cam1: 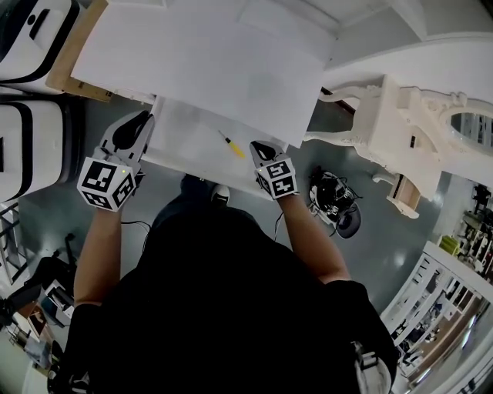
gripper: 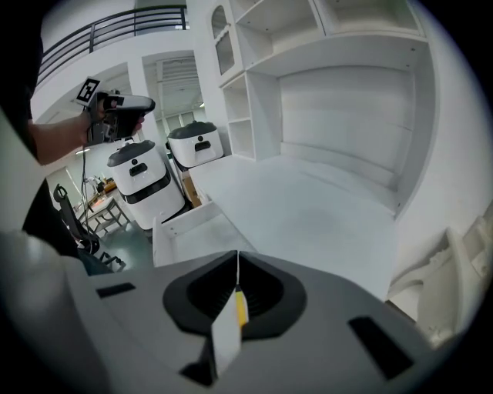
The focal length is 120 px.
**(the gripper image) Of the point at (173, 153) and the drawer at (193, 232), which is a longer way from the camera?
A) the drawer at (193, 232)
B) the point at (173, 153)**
B) the point at (173, 153)

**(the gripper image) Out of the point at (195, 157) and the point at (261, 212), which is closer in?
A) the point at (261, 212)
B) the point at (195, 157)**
A) the point at (261, 212)

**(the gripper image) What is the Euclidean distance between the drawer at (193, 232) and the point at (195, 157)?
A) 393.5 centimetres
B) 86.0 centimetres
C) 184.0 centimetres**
B) 86.0 centimetres

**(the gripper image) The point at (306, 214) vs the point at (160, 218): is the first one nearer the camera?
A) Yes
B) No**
A) Yes

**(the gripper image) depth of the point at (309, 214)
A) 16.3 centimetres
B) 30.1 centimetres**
B) 30.1 centimetres

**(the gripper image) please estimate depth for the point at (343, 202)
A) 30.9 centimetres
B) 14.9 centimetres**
A) 30.9 centimetres

